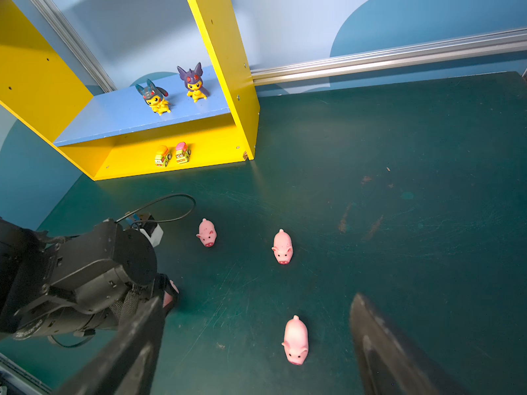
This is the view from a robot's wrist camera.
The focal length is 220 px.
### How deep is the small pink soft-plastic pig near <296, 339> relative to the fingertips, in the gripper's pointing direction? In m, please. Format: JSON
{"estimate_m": 0.114}

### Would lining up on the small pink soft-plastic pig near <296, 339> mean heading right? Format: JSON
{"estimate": true}

